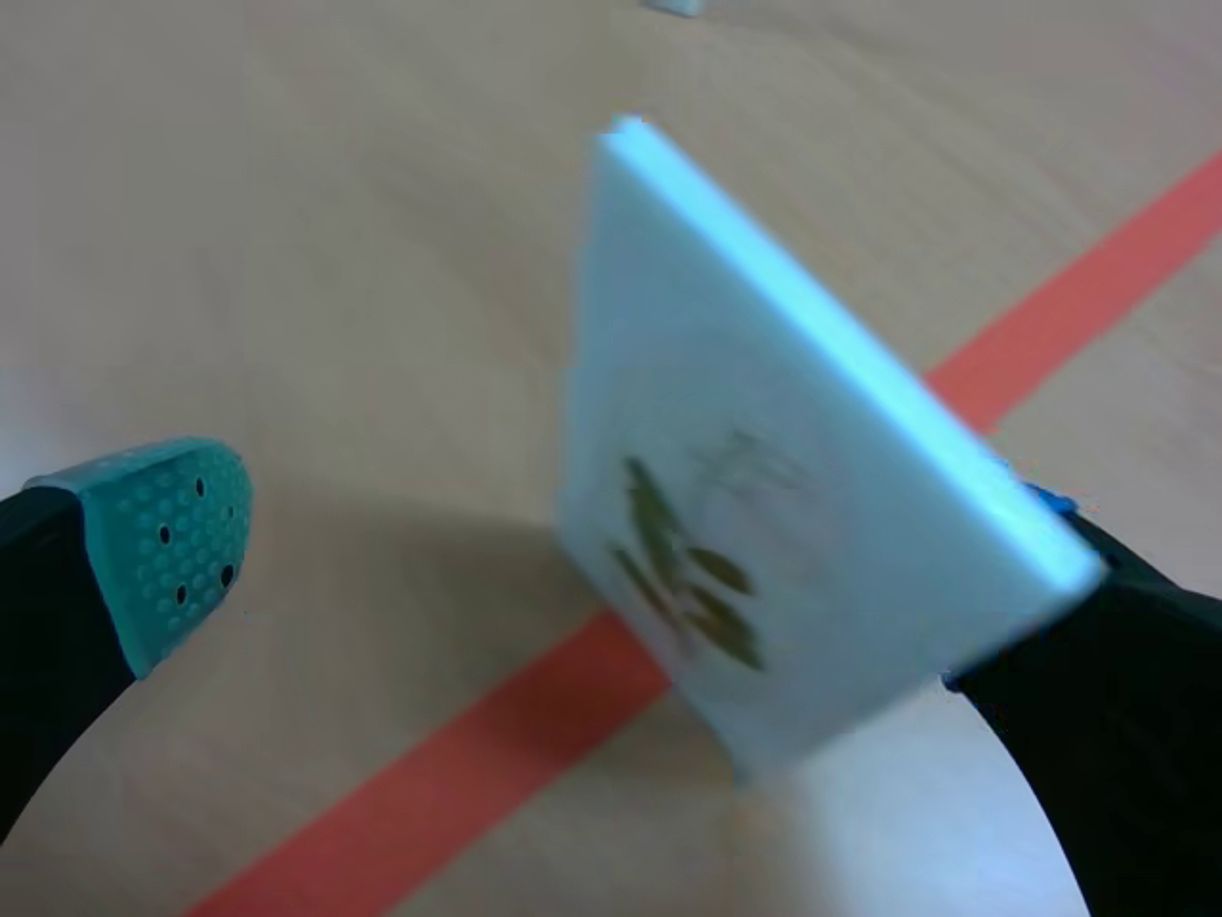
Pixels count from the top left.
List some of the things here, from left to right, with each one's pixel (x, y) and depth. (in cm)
- light blue object: [167, 524]; 9.2 cm
- light blue object: [789, 520]; 8.2 cm

